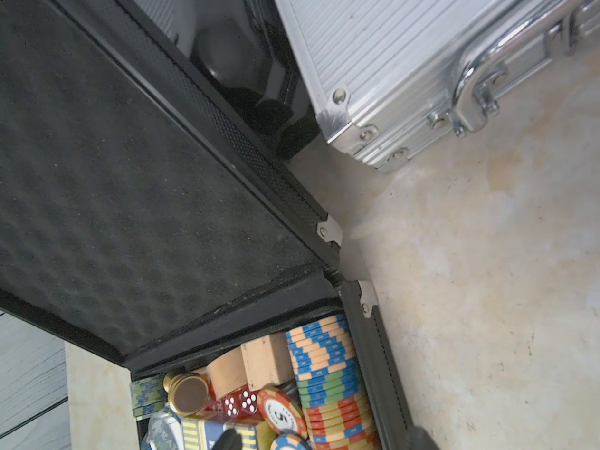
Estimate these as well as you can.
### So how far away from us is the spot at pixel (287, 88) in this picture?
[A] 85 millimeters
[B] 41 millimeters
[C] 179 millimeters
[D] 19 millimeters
C

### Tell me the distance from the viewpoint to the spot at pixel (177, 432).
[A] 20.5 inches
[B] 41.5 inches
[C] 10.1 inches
C

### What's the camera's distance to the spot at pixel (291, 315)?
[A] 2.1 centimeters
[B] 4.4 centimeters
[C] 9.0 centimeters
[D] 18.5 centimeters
D

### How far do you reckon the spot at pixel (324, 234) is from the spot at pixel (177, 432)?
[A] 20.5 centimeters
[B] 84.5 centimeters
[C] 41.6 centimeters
A

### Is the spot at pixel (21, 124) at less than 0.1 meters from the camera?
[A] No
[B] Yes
A

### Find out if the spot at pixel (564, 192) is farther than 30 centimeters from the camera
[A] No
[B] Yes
A

